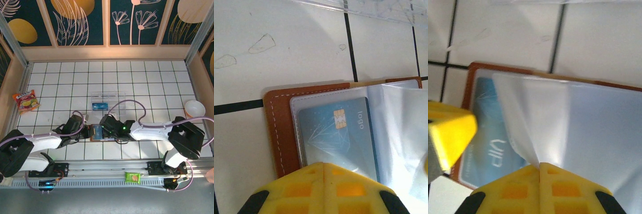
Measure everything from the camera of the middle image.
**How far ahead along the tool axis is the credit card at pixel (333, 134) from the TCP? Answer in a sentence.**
The forward distance from the fingertips along the gripper's pointing direction to the credit card at pixel (333, 134) is 2.0 cm.

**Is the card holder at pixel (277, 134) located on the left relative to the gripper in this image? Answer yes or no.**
Yes.

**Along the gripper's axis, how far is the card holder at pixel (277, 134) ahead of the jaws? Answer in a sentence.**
Measured along the approach axis, the fingertips are short of the card holder at pixel (277, 134) by 0.5 cm.

